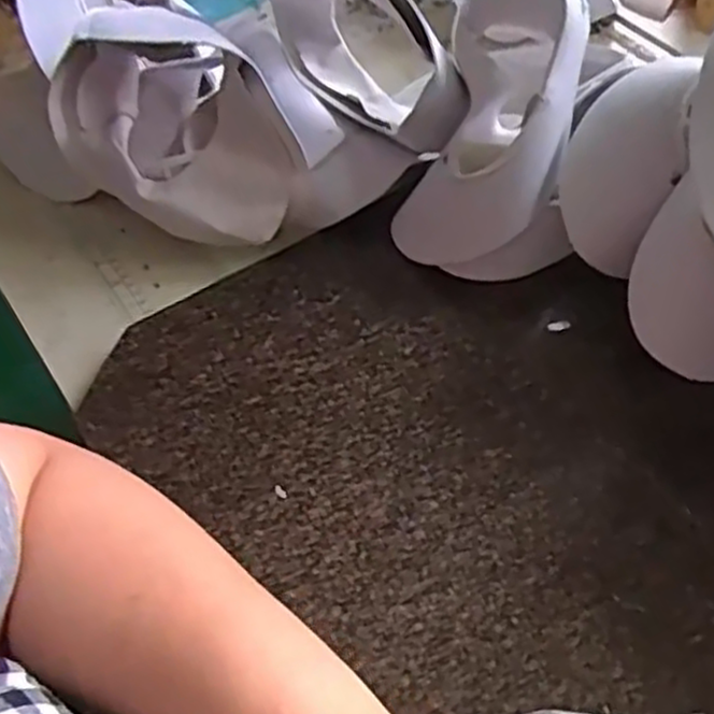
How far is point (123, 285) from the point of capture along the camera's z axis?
561mm

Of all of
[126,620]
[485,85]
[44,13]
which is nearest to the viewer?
[126,620]

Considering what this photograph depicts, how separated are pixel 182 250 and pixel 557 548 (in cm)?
33.2

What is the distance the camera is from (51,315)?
553 millimetres

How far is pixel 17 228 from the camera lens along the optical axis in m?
0.607

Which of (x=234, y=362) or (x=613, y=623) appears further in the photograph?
(x=234, y=362)

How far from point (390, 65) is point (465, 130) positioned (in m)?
0.206

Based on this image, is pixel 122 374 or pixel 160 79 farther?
pixel 160 79

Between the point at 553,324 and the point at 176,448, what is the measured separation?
22.9cm

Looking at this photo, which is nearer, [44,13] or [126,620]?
[126,620]

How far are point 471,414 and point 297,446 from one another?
99mm

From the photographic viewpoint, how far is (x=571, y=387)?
441mm

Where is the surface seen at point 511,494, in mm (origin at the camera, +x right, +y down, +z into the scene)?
(81, 72, 403)

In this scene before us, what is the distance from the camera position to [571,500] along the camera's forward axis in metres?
0.396

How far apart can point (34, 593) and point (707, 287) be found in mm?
346

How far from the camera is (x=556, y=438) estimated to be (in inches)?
16.61

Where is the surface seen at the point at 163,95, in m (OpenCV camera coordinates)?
(-0.127, -0.171, 0.574)

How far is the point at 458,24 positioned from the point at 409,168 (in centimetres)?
8.7

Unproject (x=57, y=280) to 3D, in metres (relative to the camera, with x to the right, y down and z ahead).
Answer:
(-0.202, -0.049, 0.570)

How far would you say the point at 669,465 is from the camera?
15.73 inches

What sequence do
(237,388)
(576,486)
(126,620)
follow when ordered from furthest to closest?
1. (237,388)
2. (576,486)
3. (126,620)

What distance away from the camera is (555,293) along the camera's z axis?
1.586 feet

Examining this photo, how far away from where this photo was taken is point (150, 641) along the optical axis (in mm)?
281
